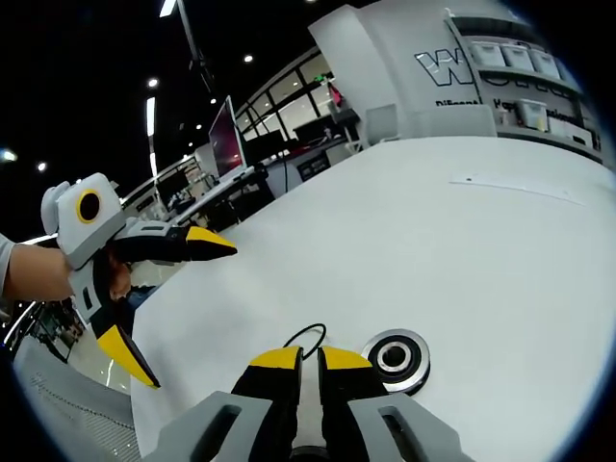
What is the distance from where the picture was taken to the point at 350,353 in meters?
0.09

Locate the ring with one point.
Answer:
(302,333)

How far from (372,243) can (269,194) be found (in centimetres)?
58.5

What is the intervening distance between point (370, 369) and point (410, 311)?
0.08 meters

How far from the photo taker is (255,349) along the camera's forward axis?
0.16 meters

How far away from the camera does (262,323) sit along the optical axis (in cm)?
18.3

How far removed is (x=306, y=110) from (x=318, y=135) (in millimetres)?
1111

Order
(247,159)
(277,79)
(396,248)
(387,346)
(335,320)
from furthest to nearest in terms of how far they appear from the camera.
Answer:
1. (277,79)
2. (247,159)
3. (396,248)
4. (335,320)
5. (387,346)

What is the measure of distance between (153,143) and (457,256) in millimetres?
4689

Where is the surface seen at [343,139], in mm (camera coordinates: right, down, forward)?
(403, -1298, 2215)

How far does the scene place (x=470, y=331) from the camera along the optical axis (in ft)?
0.32

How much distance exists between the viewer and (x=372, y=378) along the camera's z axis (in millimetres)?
68

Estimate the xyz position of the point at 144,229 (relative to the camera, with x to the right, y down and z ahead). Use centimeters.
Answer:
(-15.7, -1.6, 14.8)

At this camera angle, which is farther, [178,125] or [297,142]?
[178,125]

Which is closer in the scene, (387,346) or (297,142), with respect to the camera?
(387,346)

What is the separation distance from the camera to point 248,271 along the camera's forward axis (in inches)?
10.97

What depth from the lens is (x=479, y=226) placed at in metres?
0.17

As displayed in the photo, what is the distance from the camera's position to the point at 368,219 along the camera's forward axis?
0.912ft
